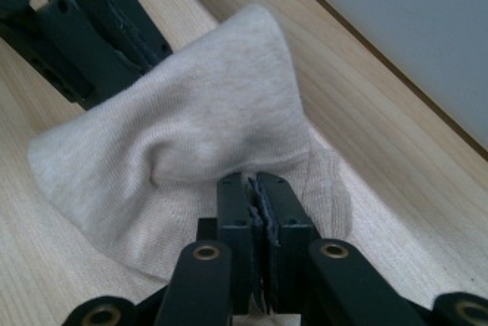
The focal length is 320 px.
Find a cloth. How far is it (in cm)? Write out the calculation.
Position in the image: (205, 121)
Edges: (94, 246), (302, 117)
Apparent size = √((302 - 94)² + (246 - 117)²) = 245 px
Real size ≈ 7.1 cm
Distance = focal length × real size / apparent size = 320 × 7.1 / 245 = 9.3 cm
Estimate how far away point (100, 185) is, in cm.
8.7
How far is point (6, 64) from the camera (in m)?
0.14
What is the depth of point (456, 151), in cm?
12.8
